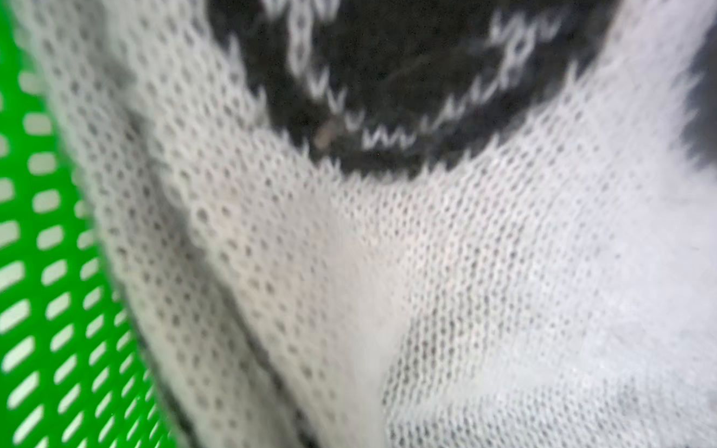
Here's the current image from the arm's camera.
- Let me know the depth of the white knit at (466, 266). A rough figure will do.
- I'd say 0.07 meters.
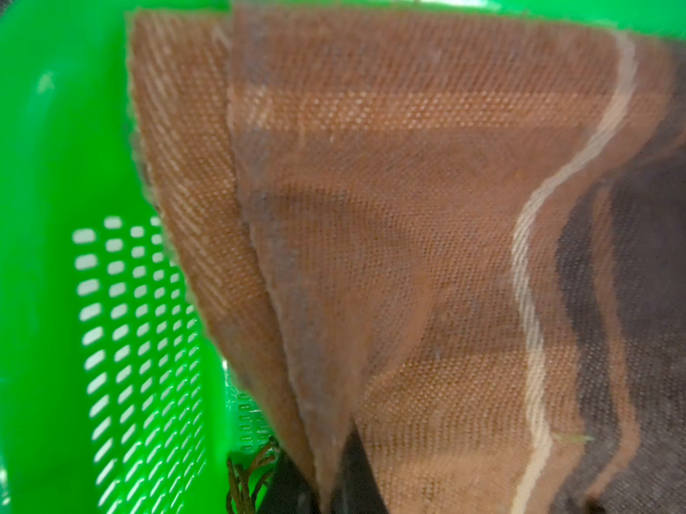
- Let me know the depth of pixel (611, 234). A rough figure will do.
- I'd say 0.09 meters.
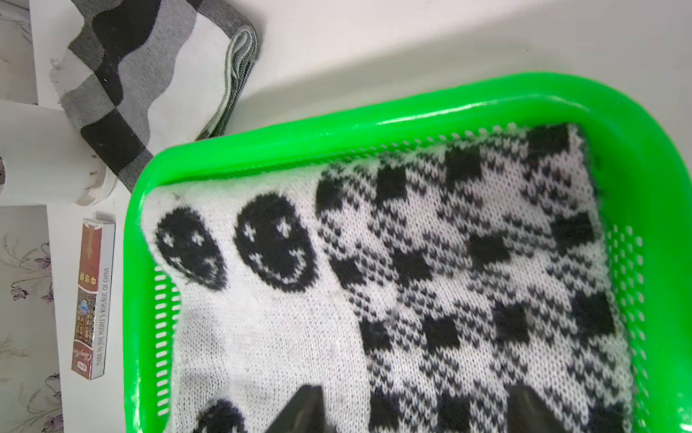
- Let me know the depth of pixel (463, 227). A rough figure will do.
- I'd say 0.16 meters.
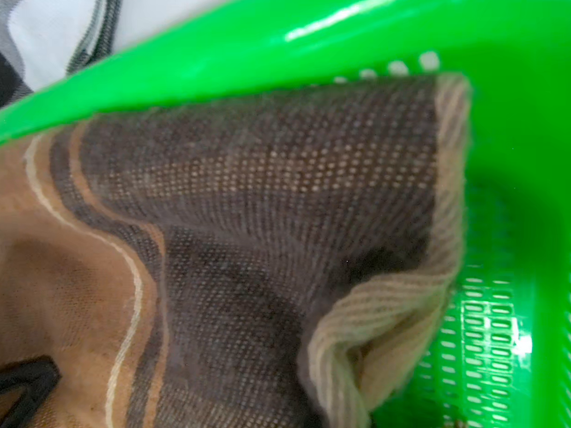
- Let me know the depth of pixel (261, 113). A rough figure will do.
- I'd say 0.08 meters.
